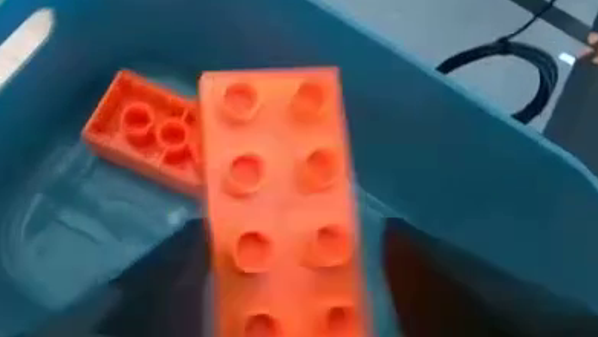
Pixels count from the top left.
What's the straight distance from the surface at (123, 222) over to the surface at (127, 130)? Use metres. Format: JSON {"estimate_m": 0.040}
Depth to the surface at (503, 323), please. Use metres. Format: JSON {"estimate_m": 0.066}
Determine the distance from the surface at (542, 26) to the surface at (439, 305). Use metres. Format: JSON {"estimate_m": 1.461}
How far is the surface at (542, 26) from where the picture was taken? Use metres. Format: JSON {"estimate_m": 1.350}
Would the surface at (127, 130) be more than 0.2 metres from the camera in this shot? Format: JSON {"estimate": false}
